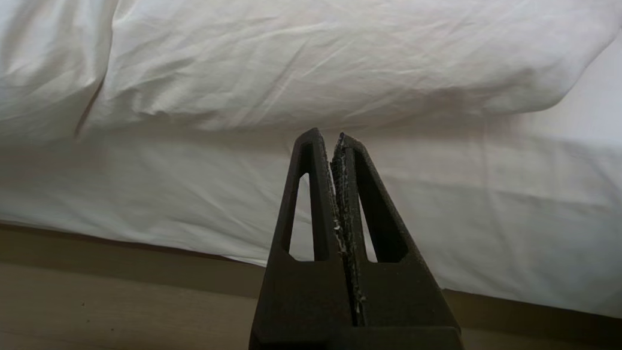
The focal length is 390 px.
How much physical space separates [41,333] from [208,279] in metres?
0.31

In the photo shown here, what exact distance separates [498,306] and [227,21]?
65.6 cm

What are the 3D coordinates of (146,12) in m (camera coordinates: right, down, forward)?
(-0.101, -0.100, 0.233)

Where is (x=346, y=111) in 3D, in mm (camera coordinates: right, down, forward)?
(23, -42, 257)

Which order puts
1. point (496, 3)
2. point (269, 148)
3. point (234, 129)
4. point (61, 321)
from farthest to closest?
point (61, 321)
point (269, 148)
point (234, 129)
point (496, 3)

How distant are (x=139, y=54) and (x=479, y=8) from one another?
210 mm

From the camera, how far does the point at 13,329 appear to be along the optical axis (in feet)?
2.33

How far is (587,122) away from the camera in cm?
29.3

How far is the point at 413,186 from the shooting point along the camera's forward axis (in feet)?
1.15

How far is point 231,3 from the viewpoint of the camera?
22.6 centimetres

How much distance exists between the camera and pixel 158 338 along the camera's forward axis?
721mm

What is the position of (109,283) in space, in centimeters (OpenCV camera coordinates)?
(-39.8, 21.3, 76.2)

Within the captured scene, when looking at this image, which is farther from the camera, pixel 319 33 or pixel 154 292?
pixel 154 292

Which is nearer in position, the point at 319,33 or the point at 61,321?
the point at 319,33

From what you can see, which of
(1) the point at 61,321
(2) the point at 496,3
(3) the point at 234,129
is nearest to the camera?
(2) the point at 496,3

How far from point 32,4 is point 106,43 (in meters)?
0.04

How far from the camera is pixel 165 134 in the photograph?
1.132ft

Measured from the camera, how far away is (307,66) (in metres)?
0.24

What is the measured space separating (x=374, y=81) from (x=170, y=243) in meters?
0.34

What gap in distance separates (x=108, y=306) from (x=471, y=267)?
2.183 feet

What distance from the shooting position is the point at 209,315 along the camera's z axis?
2.431ft

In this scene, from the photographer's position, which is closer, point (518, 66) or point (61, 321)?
point (518, 66)

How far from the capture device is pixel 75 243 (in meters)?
0.80
